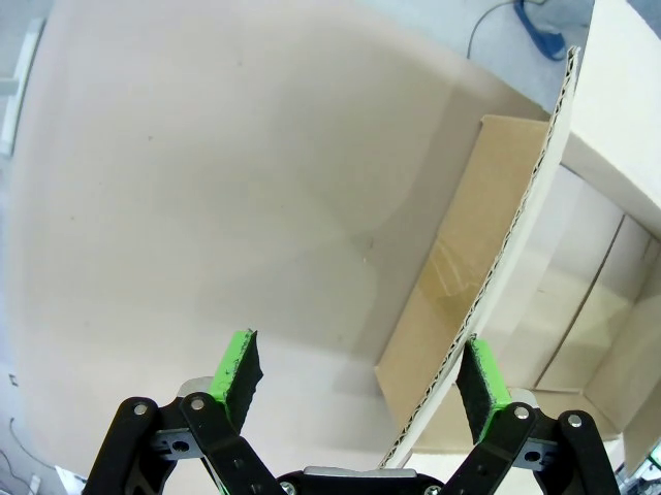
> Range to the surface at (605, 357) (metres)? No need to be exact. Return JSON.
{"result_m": 0.41}
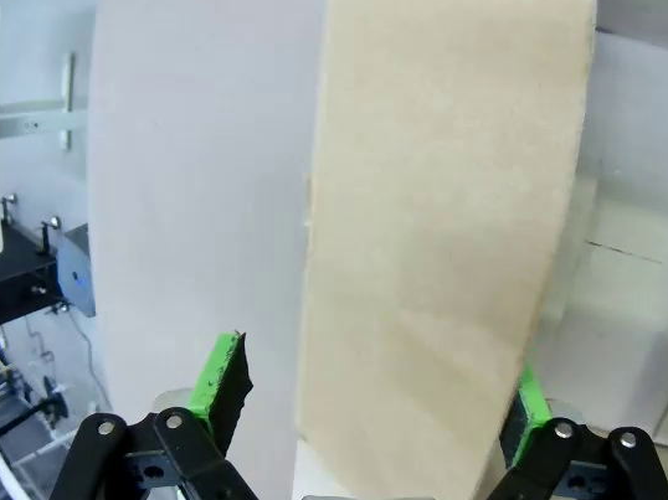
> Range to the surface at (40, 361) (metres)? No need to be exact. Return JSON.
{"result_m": 2.92}
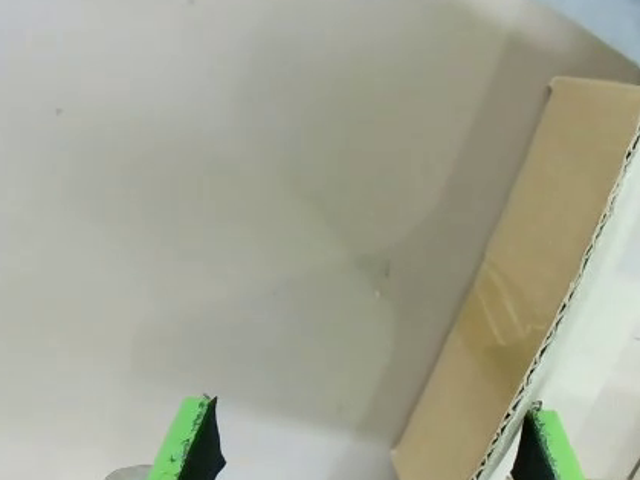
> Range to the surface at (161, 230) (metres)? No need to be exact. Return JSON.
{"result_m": 0.28}
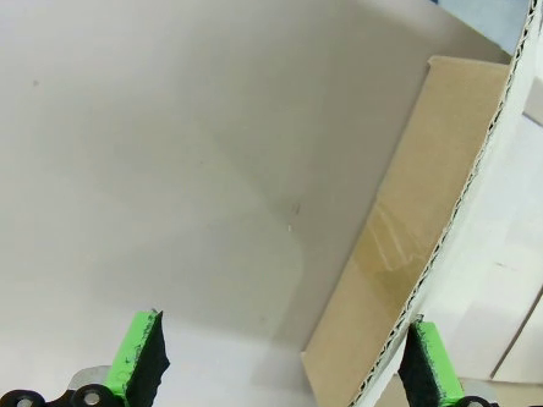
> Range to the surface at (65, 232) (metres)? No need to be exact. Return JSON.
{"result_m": 0.28}
